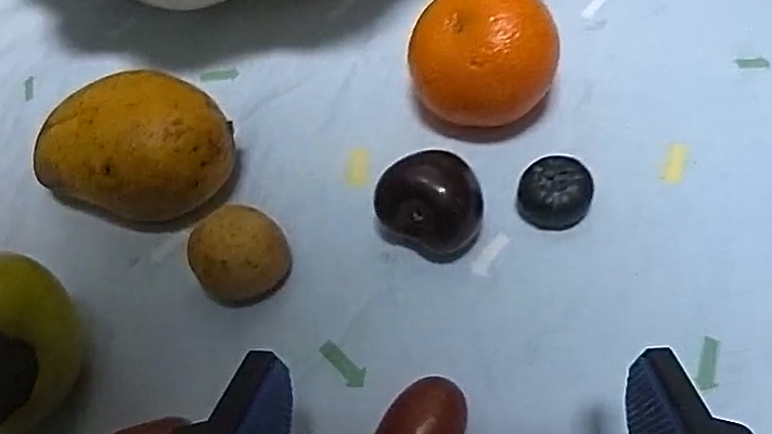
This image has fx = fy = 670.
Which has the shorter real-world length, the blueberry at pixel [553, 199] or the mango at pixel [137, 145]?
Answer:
The blueberry
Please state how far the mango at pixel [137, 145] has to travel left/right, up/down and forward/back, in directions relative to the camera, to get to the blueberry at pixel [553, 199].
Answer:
0.116 meters to the right, 0.015 meters down, 0.009 meters forward
